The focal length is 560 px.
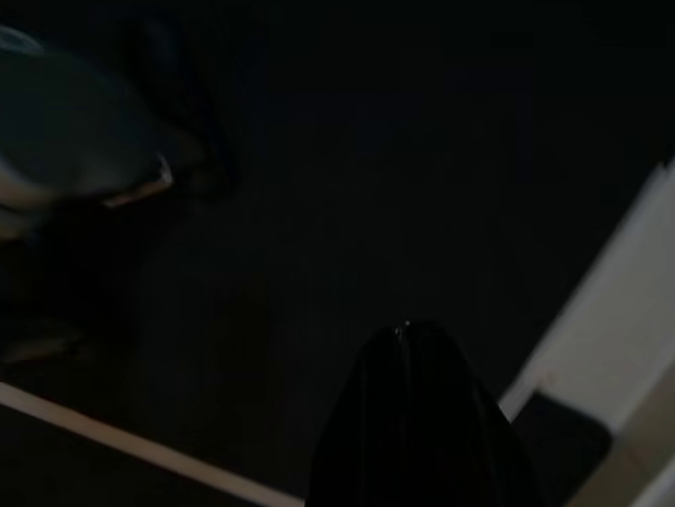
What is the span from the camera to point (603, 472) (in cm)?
68.8

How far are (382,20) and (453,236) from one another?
243 millimetres

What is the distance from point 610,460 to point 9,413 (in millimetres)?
747

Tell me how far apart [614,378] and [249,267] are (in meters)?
0.459

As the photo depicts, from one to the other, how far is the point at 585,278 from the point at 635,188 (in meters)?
0.115

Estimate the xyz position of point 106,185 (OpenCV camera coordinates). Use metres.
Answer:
(-0.129, -0.038, 0.317)

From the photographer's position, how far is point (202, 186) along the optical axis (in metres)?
0.613

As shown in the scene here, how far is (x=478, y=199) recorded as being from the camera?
61.8 centimetres

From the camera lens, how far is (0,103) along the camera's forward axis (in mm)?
254

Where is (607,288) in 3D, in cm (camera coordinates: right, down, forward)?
(31.6, 4.0, 64.6)

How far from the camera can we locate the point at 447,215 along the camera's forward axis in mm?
624

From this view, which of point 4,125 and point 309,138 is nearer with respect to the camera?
point 4,125

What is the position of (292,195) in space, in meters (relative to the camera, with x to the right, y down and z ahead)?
(-0.049, -0.064, 0.618)

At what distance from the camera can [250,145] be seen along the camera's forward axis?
0.601 m

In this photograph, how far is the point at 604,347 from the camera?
66.6 centimetres

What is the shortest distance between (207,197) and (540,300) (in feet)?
1.306

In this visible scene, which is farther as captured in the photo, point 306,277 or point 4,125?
point 306,277

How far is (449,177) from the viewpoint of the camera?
24.05 inches

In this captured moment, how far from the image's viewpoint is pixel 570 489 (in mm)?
712

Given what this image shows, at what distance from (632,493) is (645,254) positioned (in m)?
0.269

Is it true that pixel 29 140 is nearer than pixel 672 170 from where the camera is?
Yes
